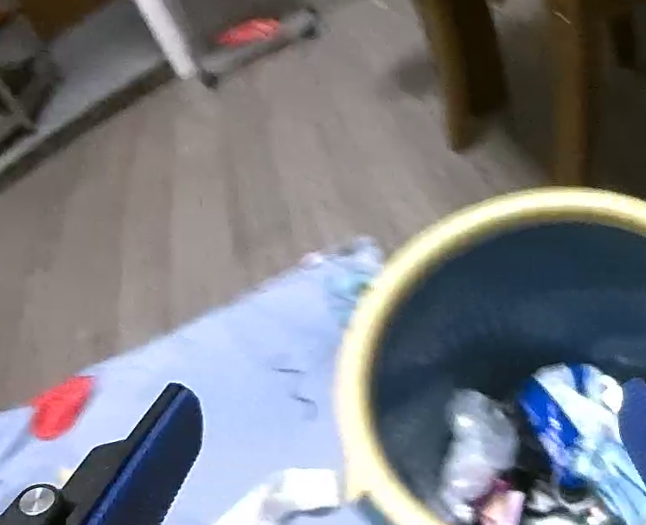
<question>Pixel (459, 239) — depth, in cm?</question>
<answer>around 36 cm</answer>
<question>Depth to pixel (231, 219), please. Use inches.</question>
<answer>around 37 in</answer>
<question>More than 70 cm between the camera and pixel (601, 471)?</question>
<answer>no</answer>
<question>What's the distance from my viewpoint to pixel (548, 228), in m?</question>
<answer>around 0.35 m</answer>
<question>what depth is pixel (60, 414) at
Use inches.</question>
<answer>around 17 in</answer>
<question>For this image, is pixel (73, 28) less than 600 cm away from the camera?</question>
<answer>yes</answer>
